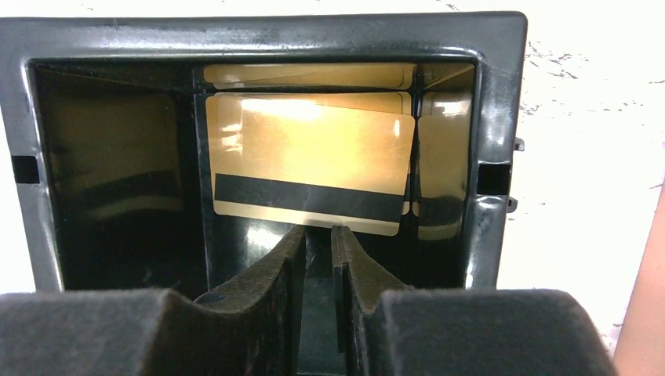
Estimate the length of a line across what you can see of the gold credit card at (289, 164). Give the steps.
Physical span ~ 8.8 cm
Edge pixels: (210, 164), (408, 164)
Apparent span = 408 - 210 = 198 px
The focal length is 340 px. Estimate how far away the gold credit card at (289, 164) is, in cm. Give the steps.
Depth = focal length * physical span / apparent span = 340 * 8.8 / 198 = 15.1 cm
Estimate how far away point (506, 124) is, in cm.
8.1
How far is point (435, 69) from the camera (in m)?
0.09
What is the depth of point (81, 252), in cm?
9.9
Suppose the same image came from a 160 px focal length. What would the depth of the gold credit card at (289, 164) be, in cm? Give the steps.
Depth = focal length * physical span / apparent span = 160 * 8.8 / 198 = 7.1 cm
